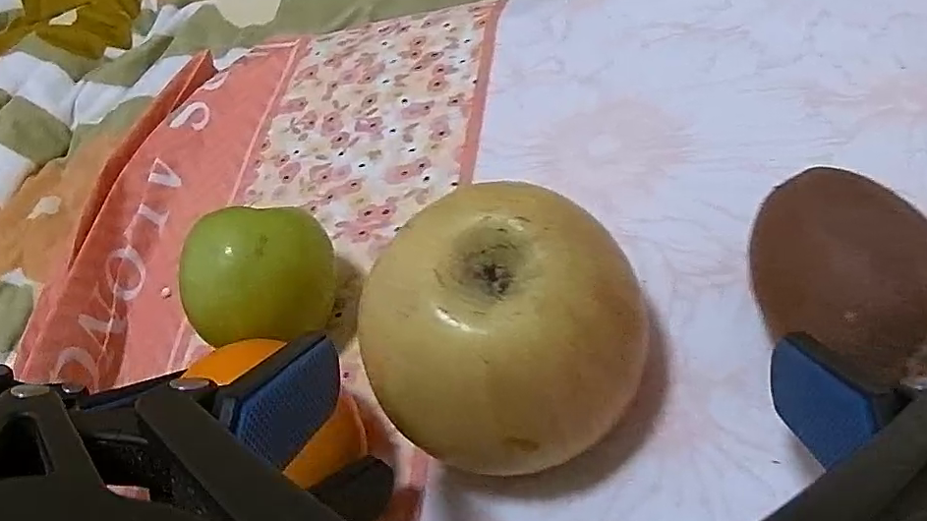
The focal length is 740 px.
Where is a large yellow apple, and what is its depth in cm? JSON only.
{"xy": [503, 323], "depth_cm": 15.4}
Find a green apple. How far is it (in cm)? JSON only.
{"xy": [258, 269], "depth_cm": 20.4}
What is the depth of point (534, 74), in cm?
28.7
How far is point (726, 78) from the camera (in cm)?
25.5
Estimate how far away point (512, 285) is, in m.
0.16
